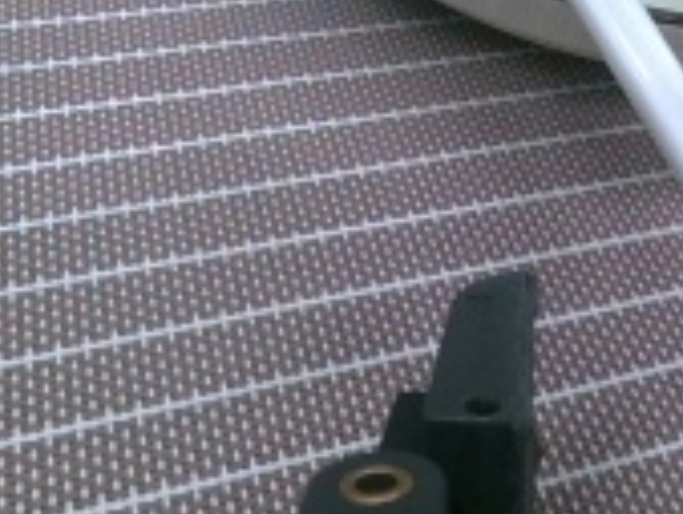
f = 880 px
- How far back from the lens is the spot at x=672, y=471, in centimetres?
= 11.8
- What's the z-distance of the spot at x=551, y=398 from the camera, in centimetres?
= 12.7
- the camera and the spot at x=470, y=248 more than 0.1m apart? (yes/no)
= Yes.
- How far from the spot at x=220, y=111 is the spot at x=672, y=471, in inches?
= 4.0
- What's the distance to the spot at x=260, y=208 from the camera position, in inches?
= 6.0
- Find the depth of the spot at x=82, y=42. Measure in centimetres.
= 18.0
